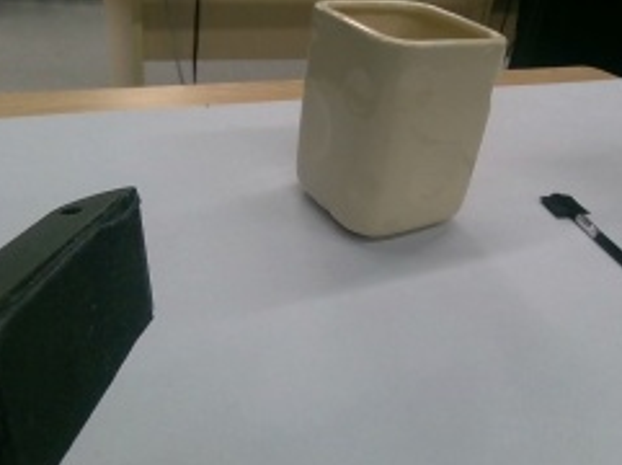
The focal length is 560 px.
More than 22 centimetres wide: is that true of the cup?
No.
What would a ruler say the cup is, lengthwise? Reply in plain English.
Roughly 13.4 centimetres at its longest.
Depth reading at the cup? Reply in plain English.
24.5 centimetres from the camera.
